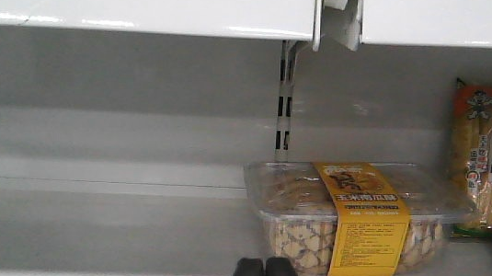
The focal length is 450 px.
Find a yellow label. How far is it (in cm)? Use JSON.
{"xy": [372, 214], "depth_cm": 44.8}
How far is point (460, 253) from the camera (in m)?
0.560
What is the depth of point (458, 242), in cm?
58.5
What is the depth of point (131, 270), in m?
0.502
